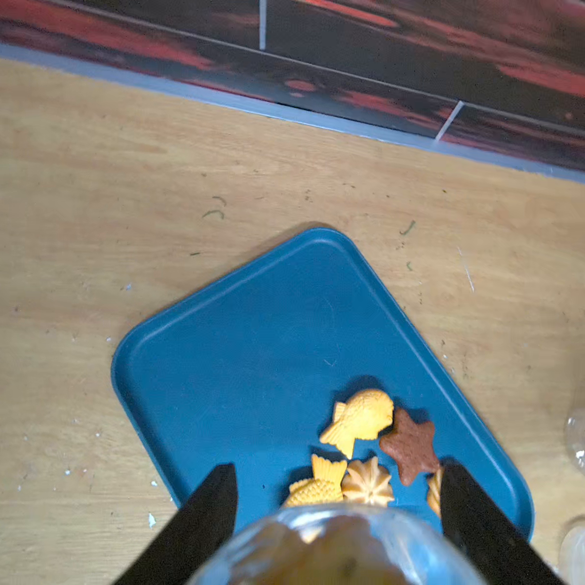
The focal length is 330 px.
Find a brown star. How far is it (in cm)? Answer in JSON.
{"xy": [407, 443], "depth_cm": 25.6}
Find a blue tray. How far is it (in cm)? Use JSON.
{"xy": [231, 374], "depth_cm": 25.9}
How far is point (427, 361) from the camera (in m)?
0.298
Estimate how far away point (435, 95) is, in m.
0.375
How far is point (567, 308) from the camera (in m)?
0.366
